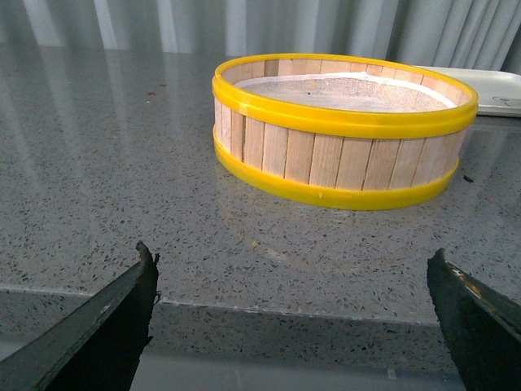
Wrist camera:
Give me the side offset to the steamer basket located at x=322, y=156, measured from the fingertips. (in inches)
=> Probably 1.2 in to the right.
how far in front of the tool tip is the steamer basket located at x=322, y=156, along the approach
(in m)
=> 0.117 m along the approach axis.
